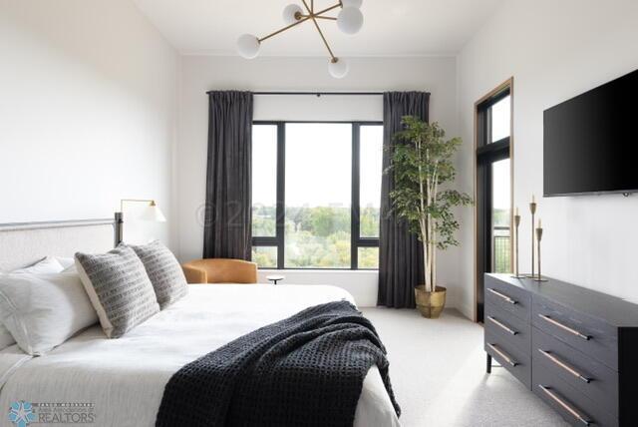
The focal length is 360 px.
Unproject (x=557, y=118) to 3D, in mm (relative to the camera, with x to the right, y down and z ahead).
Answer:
(1645, -656, 2514)

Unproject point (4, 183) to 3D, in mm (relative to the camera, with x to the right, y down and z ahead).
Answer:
(-1699, -164, 1971)

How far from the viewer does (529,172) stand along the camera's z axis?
2.99m

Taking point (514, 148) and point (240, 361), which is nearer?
point (240, 361)

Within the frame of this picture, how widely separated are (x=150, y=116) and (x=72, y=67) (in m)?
1.22

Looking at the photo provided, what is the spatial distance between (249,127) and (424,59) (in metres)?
2.31

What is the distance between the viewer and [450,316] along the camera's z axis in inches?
165

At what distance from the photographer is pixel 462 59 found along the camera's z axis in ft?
14.3

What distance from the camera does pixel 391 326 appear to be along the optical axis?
381cm

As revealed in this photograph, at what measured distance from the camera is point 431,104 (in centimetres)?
453

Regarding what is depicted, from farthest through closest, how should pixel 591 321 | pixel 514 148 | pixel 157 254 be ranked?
pixel 514 148 > pixel 157 254 > pixel 591 321

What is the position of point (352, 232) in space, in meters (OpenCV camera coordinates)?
(0.42, 0.25, 4.63)

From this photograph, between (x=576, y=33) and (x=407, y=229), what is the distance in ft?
8.32

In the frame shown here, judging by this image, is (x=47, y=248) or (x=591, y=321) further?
(x=47, y=248)

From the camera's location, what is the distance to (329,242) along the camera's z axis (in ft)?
15.3

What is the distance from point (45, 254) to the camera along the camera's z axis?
2184 mm

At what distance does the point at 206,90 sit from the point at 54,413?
3927 millimetres

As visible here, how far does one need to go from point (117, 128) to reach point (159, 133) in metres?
0.87

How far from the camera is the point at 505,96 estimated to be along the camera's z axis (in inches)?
141

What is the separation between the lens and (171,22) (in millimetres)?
3762

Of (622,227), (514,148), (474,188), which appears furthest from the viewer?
(474,188)

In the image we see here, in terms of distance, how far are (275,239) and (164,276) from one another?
7.52ft

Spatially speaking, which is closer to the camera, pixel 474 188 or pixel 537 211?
pixel 537 211
